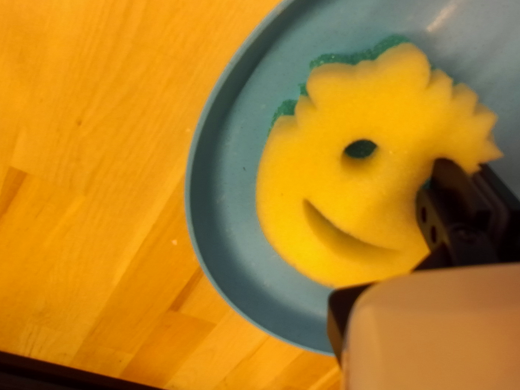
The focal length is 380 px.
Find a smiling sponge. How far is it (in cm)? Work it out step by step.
Pixel: (382, 117)
Edges: (289, 264), (436, 69)
Size in pixels = √((436 - 289)² + (264 - 69)²) = 244 px
Physical size ≈ 9.6 cm
Distance from the camera = focal length · physical size / size in pixels = 380 · 9.6 / 244 = 15.0 cm
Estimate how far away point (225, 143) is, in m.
0.178
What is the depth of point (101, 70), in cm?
15.9
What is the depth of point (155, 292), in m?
0.239
